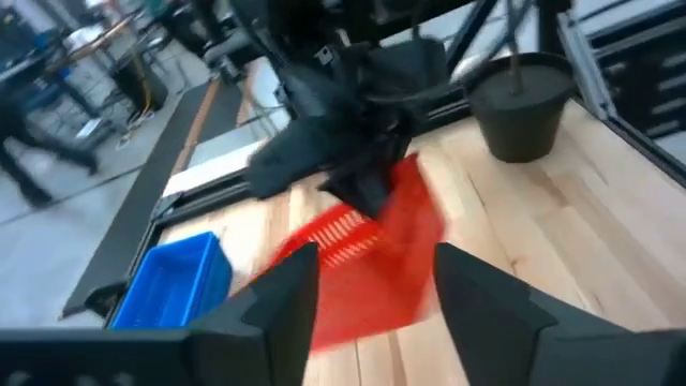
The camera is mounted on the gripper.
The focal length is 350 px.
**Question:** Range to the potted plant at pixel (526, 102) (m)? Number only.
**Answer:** 0.388

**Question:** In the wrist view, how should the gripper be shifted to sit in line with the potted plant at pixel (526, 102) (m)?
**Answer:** right 0.192; up 0.022

